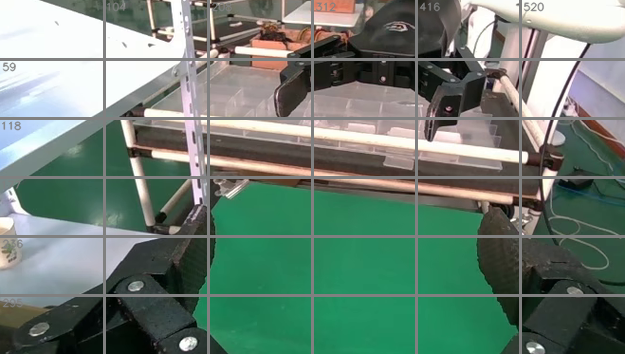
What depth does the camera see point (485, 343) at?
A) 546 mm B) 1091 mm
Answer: A
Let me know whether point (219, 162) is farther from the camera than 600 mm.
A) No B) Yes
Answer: B
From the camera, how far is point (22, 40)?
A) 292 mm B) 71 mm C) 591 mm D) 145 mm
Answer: C
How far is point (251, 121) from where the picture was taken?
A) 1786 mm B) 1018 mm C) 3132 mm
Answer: B
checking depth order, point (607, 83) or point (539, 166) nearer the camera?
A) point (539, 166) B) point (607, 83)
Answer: A
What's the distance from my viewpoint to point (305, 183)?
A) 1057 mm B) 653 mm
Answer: A
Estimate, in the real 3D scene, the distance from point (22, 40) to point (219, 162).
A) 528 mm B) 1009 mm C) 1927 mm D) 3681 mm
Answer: A
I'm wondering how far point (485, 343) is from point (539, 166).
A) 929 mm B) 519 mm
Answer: B
